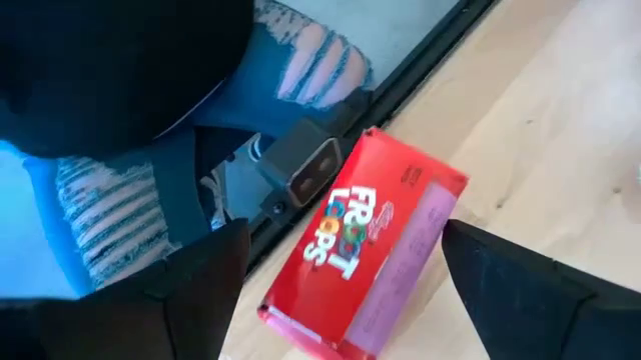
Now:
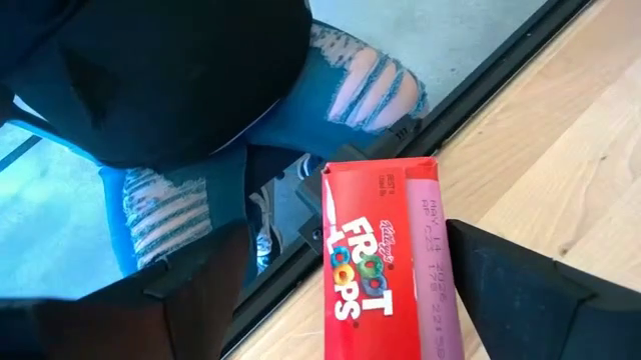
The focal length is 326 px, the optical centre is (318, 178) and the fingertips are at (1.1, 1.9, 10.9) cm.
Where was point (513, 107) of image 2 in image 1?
[453, 78]
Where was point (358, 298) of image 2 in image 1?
[329, 250]
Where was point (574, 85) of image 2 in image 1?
[504, 57]
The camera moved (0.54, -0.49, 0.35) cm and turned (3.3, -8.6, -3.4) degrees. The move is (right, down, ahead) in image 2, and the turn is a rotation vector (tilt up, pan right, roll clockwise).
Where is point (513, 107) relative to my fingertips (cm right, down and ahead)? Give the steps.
Match in image 1: (453, 78)
Lens distortion: small
Corrected for the turn = (453, 78) rotated by (-3.3, 8.6, 3.4) degrees = (518, 101)
Parallax in y = 101 - 107 = -6 px, too small to triangulate
Depth by eye ≈ 23.9 cm
Right of the camera = (x - centre x) · depth / focal length = (513 - 318) · 23.9 / 326 = 14.3 cm
Down from the camera = (y - centre y) · depth / focal length = (107 - 178) · 23.9 / 326 = -5.2 cm
From the fingertips = (right, down, depth) - fingertips = (14.3, -5.2, 23.9) - (1.1, 1.9, 10.9) = (13.2, -7.1, 13.0) cm
Would the fingertips close on that exact spot? no
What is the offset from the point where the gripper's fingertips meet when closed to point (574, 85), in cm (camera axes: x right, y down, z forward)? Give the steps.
Match in image 1: (504, 57)
Lens distortion: small
Corrected for the turn = (504, 57) rotated by (-3.3, 8.6, 3.4) degrees = (578, 80)
Parallax in y = 80 - 85 = -5 px, too small to triangulate
Depth by eye ≈ 23.5 cm
Right of the camera ≈ 18.7 cm
Down from the camera ≈ -6.8 cm
From the fingertips = (right, down, depth) - fingertips = (18.7, -6.8, 23.5) - (1.1, 1.9, 10.9) = (17.6, -8.7, 12.6) cm
Would the fingertips close on that exact spot? no
